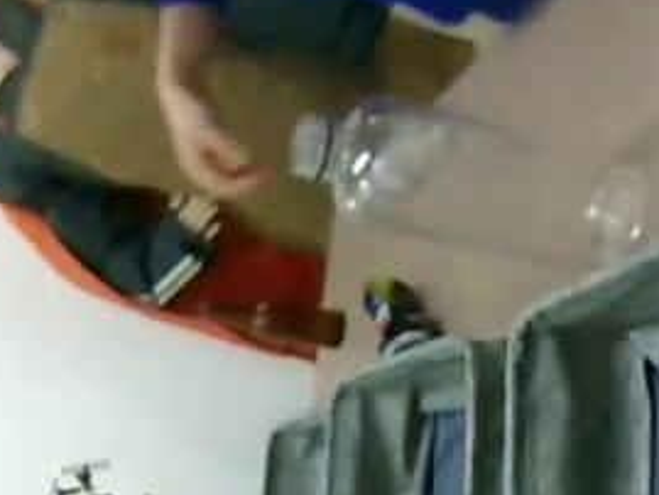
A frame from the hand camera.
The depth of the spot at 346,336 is 117.7 cm.
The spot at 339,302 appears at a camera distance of 124.8 cm.
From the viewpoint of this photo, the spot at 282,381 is 166.4 cm away.
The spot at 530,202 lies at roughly 56.0 cm from the camera.
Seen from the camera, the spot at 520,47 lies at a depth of 81.0 cm.
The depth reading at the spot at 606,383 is 52.0 cm.
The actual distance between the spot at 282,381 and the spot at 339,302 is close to 46.2 cm.
